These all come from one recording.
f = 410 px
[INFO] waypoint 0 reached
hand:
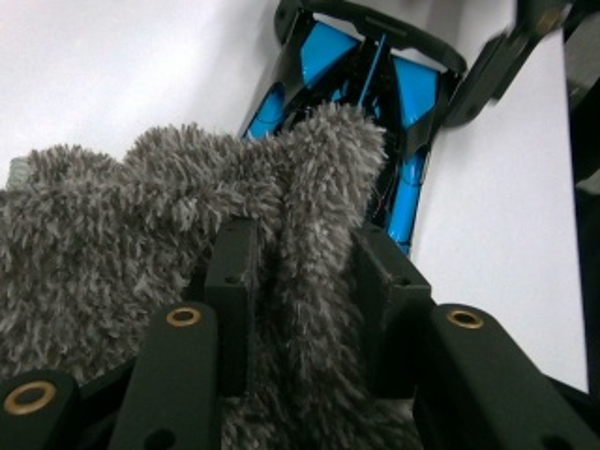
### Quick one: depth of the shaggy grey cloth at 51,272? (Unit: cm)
roughly 9.2 centimeters

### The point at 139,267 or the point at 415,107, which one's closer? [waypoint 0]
the point at 139,267

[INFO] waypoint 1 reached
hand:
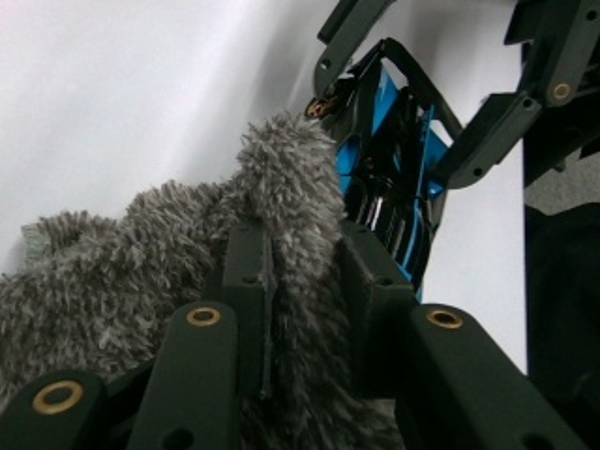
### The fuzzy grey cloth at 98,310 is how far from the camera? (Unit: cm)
roughly 9.2 centimeters

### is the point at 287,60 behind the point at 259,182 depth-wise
yes

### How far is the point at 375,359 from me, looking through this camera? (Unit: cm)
roughly 7.5 centimeters

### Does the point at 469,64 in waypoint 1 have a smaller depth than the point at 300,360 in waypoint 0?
no

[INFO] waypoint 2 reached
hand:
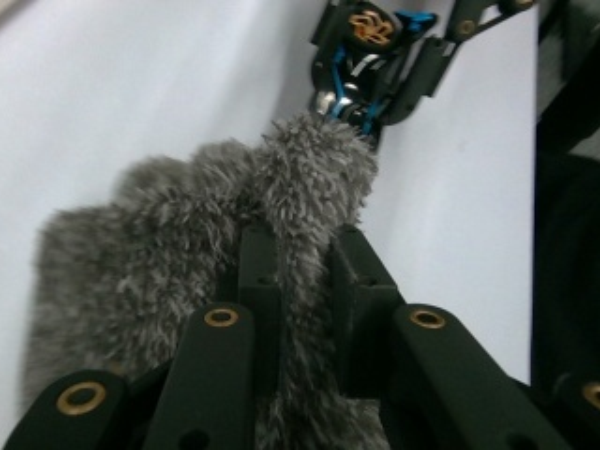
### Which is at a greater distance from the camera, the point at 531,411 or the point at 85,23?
the point at 85,23

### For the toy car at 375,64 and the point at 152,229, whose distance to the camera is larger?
the toy car at 375,64

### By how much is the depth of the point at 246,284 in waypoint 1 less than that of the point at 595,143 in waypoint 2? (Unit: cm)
105.0 centimeters

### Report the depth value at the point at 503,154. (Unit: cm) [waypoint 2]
roughly 23.4 centimeters

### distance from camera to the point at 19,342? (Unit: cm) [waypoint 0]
roughly 8.8 centimeters

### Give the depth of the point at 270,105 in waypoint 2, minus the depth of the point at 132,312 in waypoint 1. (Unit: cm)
12.5 centimeters

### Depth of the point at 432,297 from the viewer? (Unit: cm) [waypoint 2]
roughly 19.8 centimeters

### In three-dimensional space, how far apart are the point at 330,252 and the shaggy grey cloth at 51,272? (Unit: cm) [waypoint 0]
roughly 6.6 centimeters

